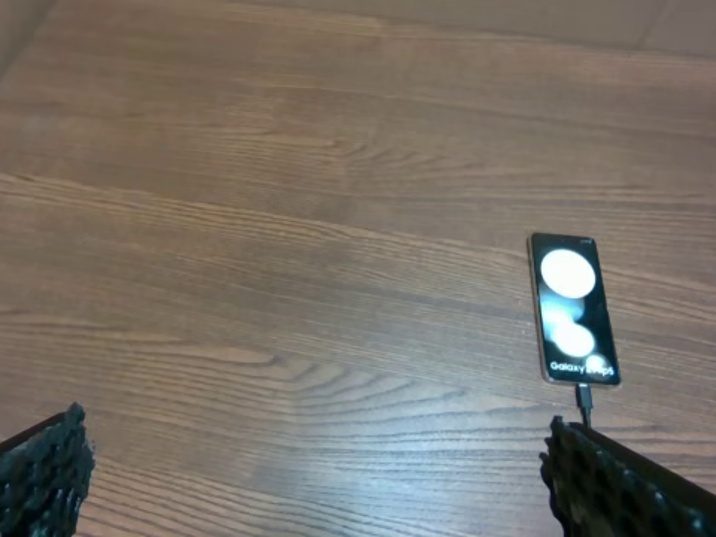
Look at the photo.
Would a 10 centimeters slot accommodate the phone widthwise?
Yes.
